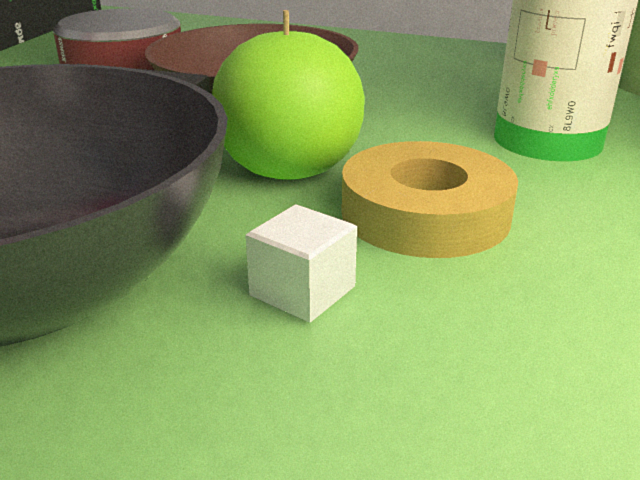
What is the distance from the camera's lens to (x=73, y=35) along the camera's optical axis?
1.397ft

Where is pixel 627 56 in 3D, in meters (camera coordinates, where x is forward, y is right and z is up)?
(0.425, 0.198, 0.118)

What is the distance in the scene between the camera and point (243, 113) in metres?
0.28

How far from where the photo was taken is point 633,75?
42.3 centimetres

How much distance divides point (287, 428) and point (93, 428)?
0.172 ft

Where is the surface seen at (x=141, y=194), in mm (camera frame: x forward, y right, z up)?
(172, -47, 12)

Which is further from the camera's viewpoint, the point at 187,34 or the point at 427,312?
the point at 187,34

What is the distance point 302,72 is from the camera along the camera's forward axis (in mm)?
273

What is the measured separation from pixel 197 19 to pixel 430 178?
1.334 ft

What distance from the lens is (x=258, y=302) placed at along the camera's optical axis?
22.8 cm

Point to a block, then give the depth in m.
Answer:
(301, 261), 0.206 m

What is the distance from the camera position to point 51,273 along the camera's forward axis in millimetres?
162

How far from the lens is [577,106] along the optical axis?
318mm

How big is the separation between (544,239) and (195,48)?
273mm

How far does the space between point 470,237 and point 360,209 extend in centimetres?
4.4

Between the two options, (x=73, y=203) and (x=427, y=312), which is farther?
(x=73, y=203)

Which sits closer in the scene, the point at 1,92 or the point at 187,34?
the point at 1,92

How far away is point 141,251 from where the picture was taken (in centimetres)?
18.2
